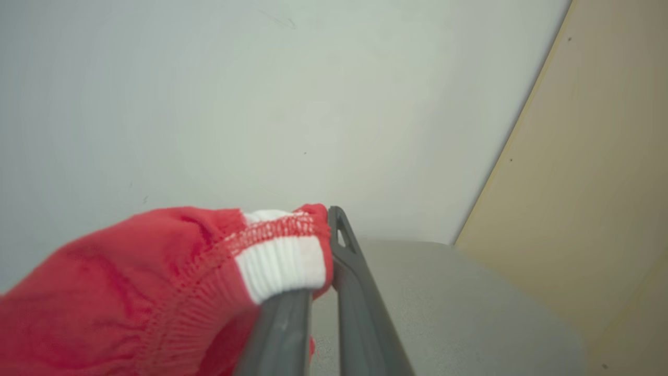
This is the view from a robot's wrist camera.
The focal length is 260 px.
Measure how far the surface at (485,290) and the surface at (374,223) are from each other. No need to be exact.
Approximately 37 cm.
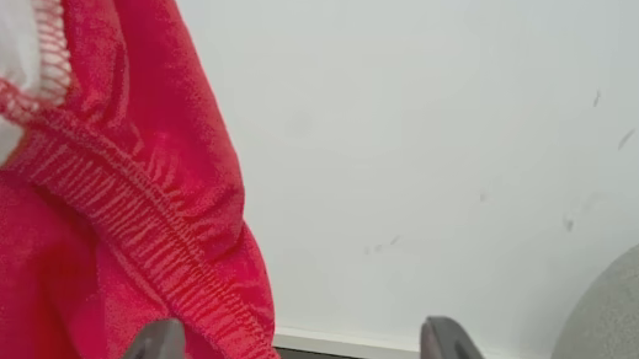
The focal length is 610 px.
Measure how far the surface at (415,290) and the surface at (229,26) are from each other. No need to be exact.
Approximately 36 cm.
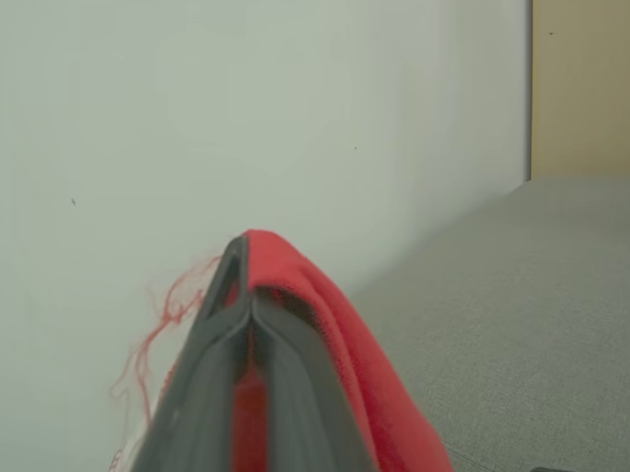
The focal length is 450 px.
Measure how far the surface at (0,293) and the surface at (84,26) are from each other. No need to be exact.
Approximately 33 cm.
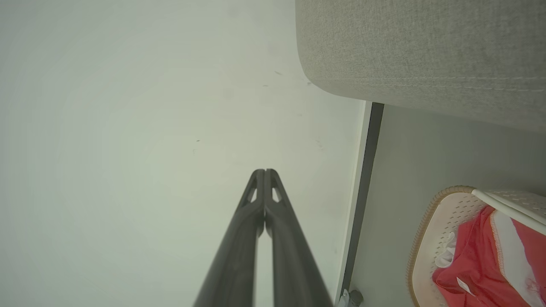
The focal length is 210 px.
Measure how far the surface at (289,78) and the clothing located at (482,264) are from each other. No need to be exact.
Approximately 61 cm.
